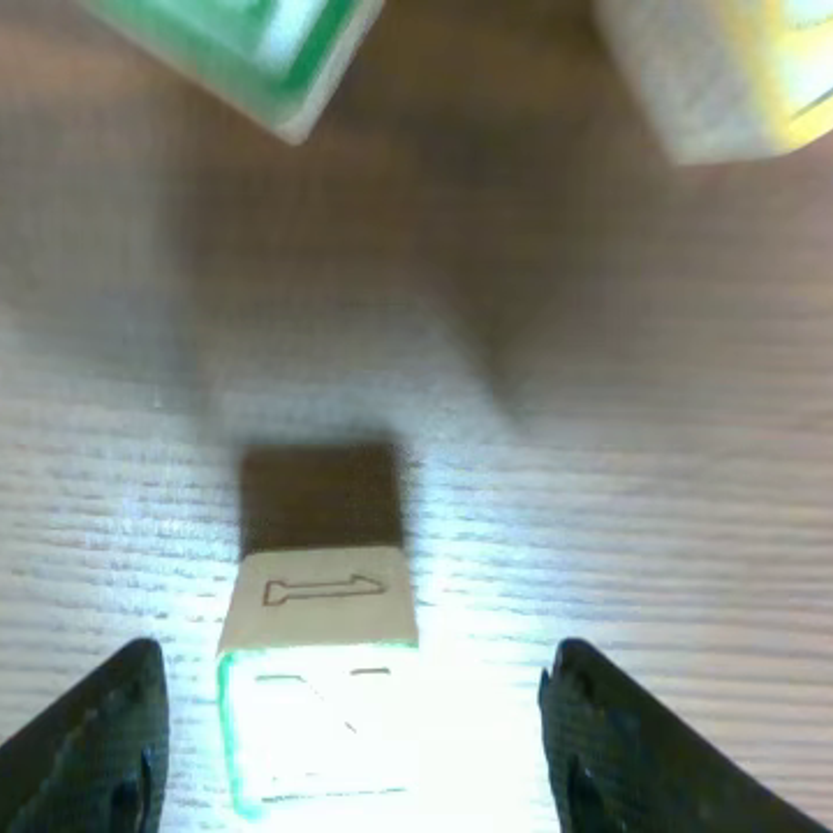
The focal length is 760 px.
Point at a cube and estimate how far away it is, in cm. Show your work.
Position in the image: (315, 658)
Endpoints: (221, 686), (413, 679)
Size in the image = √((413 - 221)² + (686 - 679)²) = 192 px
Physical size ≈ 2.7 cm
Depth = focal length · physical size / size in the image = 760 · 2.7 / 192 = 10.7 cm
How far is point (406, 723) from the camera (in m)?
0.109
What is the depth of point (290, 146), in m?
0.116
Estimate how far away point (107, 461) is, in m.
0.130
